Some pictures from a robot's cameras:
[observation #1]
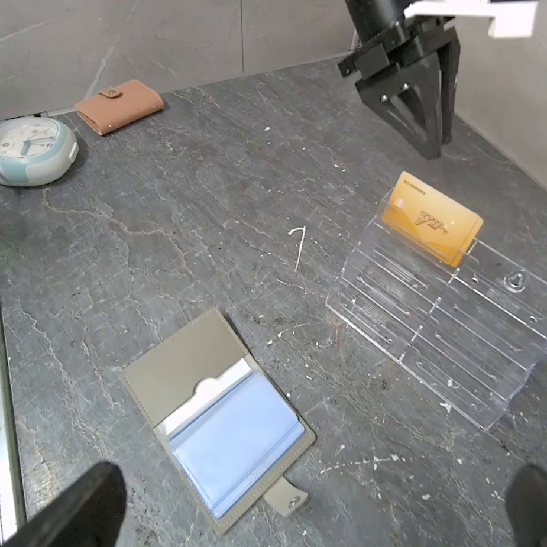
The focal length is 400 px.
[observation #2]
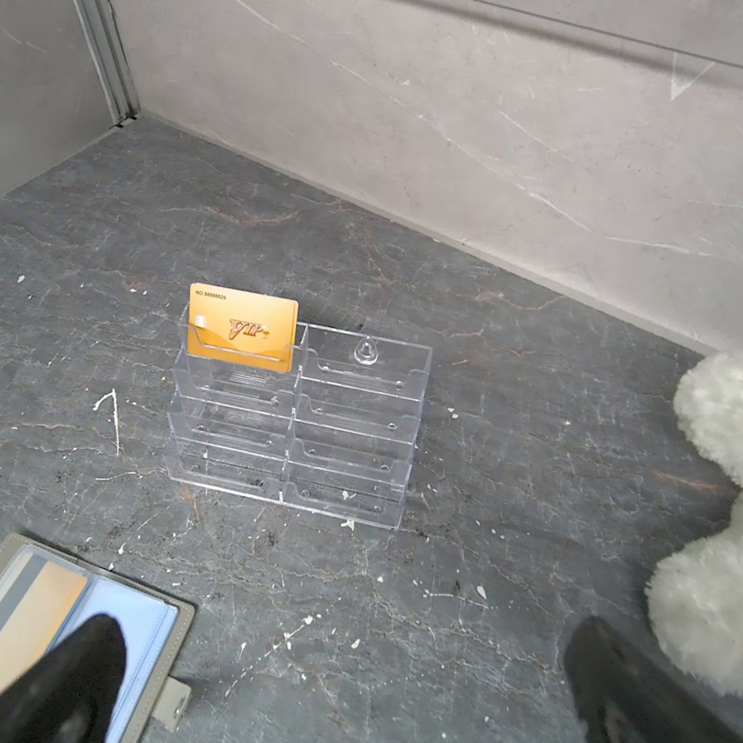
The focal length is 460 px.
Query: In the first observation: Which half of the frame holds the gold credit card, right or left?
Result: Right.
